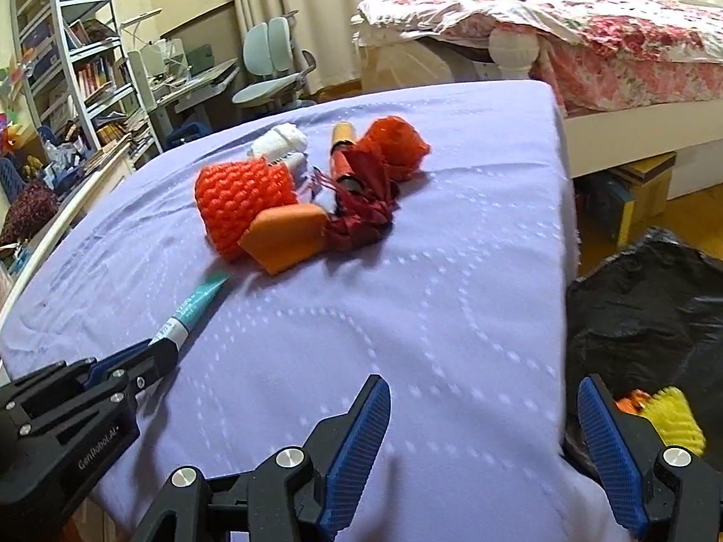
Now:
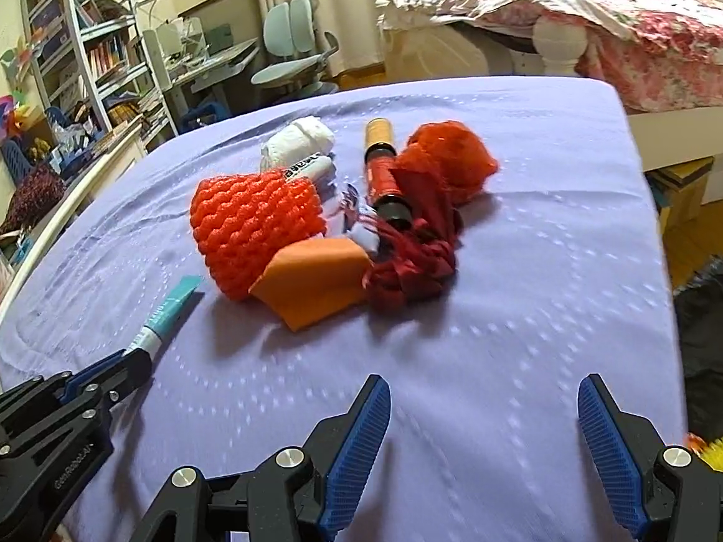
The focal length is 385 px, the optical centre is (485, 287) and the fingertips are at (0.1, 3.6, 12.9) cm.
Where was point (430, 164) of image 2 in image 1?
[374, 148]
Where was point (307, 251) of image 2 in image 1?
[282, 211]
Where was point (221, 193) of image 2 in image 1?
[218, 174]
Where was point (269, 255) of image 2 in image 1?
[253, 217]
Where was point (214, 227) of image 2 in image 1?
[213, 197]
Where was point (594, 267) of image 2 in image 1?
[498, 214]
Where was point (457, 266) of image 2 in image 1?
[393, 220]
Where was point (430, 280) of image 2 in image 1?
[370, 227]
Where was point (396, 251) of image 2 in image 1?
[346, 207]
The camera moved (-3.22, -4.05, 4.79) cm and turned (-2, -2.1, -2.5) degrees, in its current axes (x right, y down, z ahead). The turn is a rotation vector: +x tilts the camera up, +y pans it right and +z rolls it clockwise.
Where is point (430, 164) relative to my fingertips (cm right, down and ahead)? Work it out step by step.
Match in image 1: (374, 148)
Lens distortion: too large to triangulate
Depth by eye ~ 18.9 cm
Right of the camera ~ -2.8 cm
Down from the camera ~ -6.3 cm
From the fingertips = (right, down, depth) - fingertips = (-2.8, -6.3, 18.9) - (0.1, 3.6, 12.9) = (-2.9, -9.9, 6.0) cm
If I closed now, would that point be between the fingertips? no
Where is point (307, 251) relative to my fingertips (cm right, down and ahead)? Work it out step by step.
Match in image 1: (282, 211)
Lens distortion: too large to triangulate
Depth by eye ~ 15.3 cm
Right of the camera ~ -7.7 cm
Down from the camera ~ -1.6 cm
From the fingertips = (right, down, depth) - fingertips = (-7.7, -1.6, 15.3) - (0.1, 3.6, 12.9) = (-7.8, -5.2, 2.4) cm
If I closed now, would that point be between the fingertips? no
